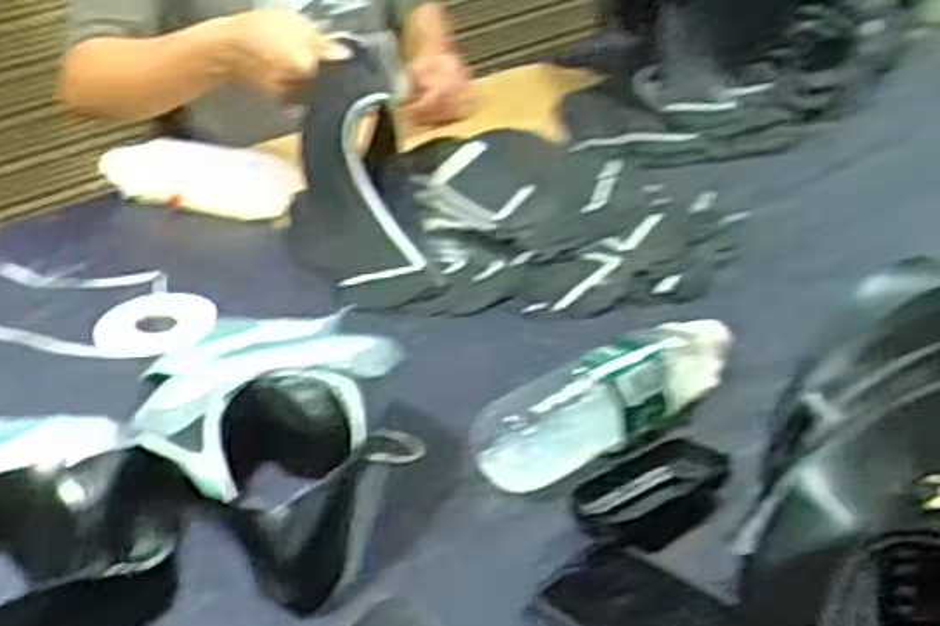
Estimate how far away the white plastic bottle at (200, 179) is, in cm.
121.2
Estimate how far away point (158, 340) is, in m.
0.979
